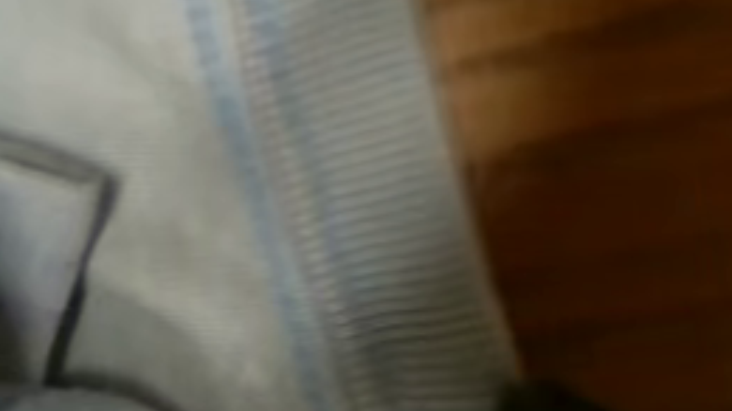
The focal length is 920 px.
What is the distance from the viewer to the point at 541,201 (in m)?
0.102

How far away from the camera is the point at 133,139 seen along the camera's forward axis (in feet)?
0.350

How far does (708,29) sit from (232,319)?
0.193 ft

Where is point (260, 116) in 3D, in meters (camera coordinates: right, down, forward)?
(-0.012, -0.010, 0.104)

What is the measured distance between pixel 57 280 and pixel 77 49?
0.029 meters

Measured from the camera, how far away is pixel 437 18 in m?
0.098

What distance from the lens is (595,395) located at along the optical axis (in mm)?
106

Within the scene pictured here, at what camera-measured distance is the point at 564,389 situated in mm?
96

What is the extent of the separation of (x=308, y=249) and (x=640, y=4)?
43mm

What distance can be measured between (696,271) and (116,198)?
0.205 ft

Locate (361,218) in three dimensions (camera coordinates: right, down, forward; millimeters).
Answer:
(-1, 1, 105)

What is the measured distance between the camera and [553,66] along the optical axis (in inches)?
3.87

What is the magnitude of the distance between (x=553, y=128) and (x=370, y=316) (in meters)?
0.029

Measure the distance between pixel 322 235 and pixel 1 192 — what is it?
0.040 meters

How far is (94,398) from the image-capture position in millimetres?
114

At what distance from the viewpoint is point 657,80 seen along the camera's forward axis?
98mm

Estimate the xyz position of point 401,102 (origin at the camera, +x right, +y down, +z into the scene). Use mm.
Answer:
(3, -11, 101)

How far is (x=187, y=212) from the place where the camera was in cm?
10.8
